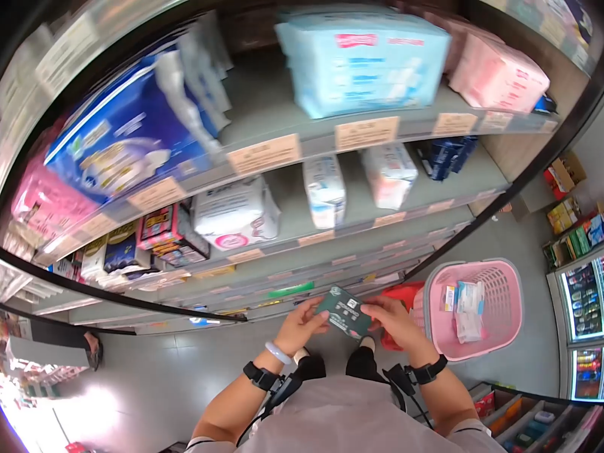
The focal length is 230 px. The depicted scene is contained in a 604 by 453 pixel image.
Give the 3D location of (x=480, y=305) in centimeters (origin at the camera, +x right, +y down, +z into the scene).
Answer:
(70.7, 30.8, 68.2)

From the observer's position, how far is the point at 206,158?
0.555 feet

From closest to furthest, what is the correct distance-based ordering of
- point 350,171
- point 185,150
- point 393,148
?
point 185,150, point 393,148, point 350,171

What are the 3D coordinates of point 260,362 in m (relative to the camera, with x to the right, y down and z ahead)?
(-0.073, 0.228, 0.341)

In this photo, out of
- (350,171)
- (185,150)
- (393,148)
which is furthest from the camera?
(350,171)

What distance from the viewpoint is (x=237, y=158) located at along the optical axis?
0.571 ft

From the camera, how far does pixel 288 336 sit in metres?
0.368

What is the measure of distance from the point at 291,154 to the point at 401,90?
11.0 centimetres

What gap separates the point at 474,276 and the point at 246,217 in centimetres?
87.9

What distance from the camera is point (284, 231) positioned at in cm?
36.0

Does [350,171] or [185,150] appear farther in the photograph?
[350,171]

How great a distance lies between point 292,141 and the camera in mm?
173

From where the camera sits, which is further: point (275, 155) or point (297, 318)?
point (297, 318)

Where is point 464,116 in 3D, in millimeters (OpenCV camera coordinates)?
(160, -113, 169)

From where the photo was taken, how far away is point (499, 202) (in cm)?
39.6

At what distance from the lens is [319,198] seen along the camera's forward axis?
287mm

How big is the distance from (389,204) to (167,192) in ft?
0.991

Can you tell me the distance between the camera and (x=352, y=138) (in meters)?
0.182

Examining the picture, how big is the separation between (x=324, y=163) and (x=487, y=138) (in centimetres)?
42.5

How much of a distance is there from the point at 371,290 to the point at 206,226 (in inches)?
42.28

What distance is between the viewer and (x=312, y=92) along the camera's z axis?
16.5 centimetres

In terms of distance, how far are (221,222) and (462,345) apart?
0.866m

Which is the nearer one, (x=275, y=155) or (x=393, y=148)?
(x=275, y=155)
